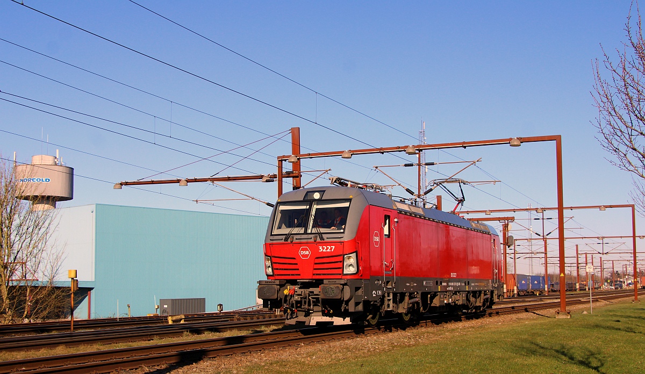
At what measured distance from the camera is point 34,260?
40156 millimetres

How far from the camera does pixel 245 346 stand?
1527 cm

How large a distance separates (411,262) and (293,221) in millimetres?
4912

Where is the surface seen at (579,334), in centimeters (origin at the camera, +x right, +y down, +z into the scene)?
(781, 448, 1873)

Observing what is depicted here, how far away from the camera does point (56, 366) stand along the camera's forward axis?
12.3 meters

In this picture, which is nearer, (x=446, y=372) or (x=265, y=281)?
(x=446, y=372)

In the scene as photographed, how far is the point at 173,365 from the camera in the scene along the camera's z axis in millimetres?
12852

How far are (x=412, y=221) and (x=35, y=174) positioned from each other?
1572 inches

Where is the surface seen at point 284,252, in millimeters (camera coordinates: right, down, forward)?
(-1131, 1938, 18172)

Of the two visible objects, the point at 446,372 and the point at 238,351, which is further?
the point at 238,351

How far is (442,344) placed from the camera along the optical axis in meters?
16.6

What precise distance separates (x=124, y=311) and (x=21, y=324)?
850 inches

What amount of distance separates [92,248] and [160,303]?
717 centimetres

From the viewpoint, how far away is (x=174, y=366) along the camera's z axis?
12.7 m

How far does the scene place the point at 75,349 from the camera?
52.3 feet

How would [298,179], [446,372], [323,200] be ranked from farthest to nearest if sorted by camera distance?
[298,179]
[323,200]
[446,372]

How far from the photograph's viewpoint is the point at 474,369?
12109mm

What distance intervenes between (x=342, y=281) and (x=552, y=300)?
3664 centimetres

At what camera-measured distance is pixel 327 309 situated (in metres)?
17.6

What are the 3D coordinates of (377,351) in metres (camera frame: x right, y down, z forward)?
(1.39, 4.19, 15.74)

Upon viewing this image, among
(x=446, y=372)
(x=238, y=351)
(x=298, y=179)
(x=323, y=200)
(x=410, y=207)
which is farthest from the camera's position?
(x=298, y=179)

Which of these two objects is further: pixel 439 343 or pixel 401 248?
pixel 401 248

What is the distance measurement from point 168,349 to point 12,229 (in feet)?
90.0
